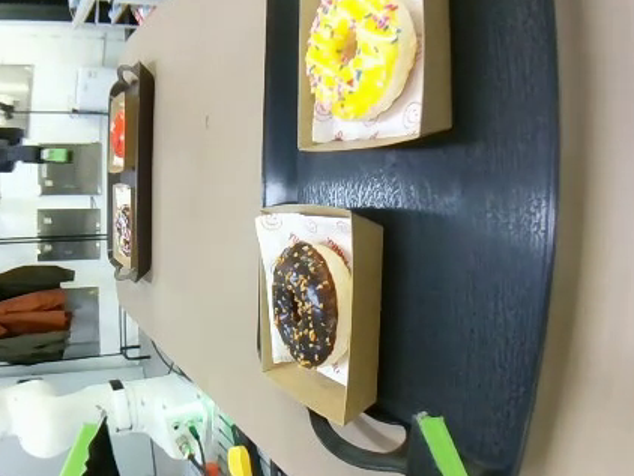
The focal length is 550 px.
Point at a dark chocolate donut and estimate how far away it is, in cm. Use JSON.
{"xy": [302, 287], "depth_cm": 39.3}
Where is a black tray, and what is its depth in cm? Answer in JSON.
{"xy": [463, 201], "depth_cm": 29.2}
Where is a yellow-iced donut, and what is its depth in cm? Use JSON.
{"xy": [362, 44], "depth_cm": 30.6}
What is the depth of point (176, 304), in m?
0.807
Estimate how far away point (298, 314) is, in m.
0.401
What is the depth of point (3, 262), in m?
3.983
